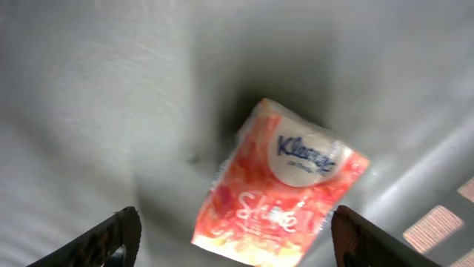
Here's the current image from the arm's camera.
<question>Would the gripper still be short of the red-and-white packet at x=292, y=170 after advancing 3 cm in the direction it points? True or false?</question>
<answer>False.</answer>
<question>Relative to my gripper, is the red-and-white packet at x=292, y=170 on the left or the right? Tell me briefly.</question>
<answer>The answer is right.</answer>
